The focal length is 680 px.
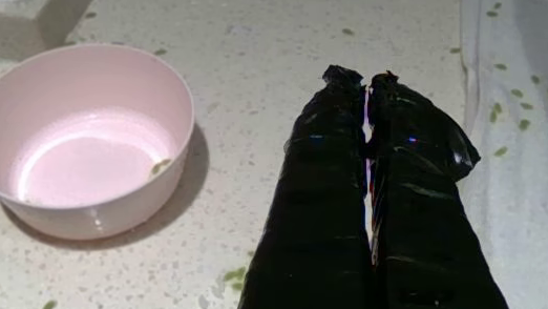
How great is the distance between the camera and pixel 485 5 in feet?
1.68

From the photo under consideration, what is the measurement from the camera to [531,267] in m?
0.36

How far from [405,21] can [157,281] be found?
0.27 m

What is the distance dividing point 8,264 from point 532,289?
0.28m

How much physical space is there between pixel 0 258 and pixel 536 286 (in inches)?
11.29

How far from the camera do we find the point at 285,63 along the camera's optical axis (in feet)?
1.54

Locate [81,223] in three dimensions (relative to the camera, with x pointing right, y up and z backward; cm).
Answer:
(-9.8, -3.5, -35.7)

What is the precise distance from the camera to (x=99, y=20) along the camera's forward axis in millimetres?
494

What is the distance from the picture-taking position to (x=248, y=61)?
471 mm

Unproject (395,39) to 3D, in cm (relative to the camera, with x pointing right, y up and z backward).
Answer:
(8.7, 8.3, -49.1)

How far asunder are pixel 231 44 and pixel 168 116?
101 millimetres

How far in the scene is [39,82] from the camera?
40.5 cm

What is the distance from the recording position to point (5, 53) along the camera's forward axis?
0.46m

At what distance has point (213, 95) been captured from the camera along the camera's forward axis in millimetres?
448

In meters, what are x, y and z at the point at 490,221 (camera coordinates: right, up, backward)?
(0.121, -0.037, -0.382)

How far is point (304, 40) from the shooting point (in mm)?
487

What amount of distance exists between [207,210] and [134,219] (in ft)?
0.14

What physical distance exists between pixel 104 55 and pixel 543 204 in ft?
0.88
